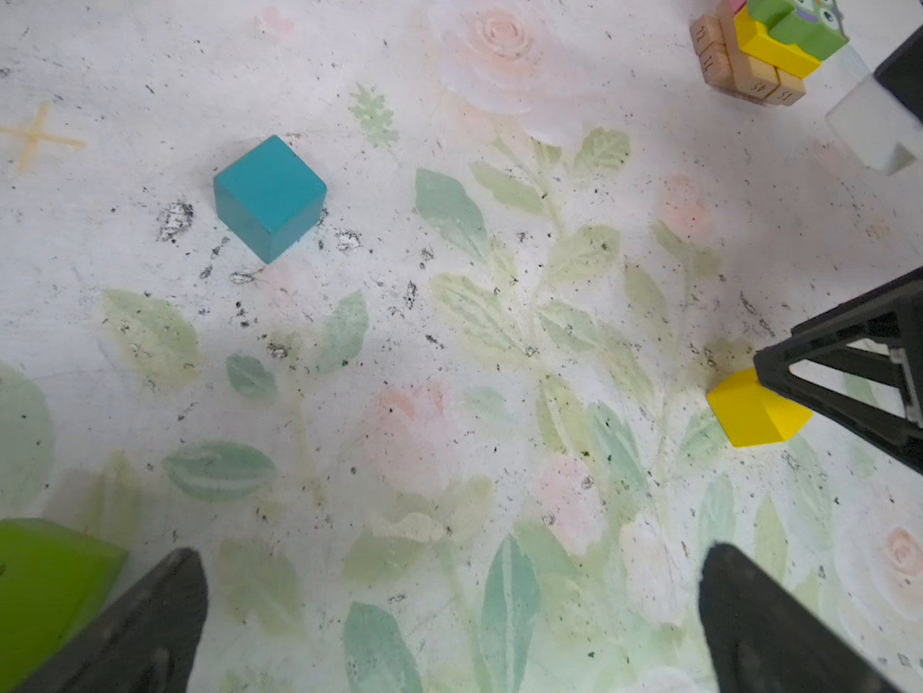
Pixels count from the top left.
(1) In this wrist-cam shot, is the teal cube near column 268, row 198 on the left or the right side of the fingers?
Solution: left
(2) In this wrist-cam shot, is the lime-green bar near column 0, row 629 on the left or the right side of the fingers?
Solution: left
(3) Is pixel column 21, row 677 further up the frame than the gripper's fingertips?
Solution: no
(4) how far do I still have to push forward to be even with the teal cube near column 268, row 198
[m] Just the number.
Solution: 0.128
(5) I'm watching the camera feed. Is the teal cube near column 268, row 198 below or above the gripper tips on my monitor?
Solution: above
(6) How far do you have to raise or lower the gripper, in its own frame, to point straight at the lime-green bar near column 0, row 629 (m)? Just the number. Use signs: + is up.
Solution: -0.045
